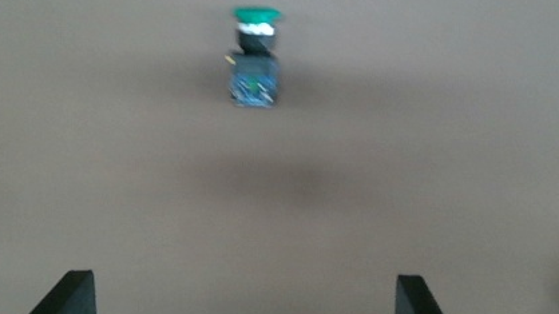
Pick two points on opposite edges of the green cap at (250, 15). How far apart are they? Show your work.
Physical size: about 3.8 cm
Edge pixels: (234, 15), (281, 15)
Size in the image = 281 - 234 = 47 px
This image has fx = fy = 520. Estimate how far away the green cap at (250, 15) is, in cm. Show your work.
Distance = focal length * physical size / size in the image = 520 * 3.8 / 47 = 42.0 cm
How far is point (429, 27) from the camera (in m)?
0.430
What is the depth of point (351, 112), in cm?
44.5
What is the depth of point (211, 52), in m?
0.440
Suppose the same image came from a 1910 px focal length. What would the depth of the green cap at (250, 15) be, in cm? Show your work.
Distance = focal length * physical size / size in the image = 1910 * 3.8 / 47 = 154.4 cm
